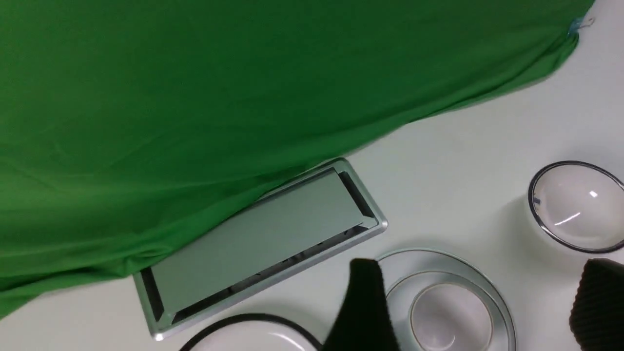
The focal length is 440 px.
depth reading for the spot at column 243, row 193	53.4 cm
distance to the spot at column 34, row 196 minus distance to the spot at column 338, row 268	-10.1 cm
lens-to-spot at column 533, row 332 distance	46.2 cm
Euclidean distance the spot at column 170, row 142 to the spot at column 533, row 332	41.9 cm
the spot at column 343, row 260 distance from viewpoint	51.0 cm
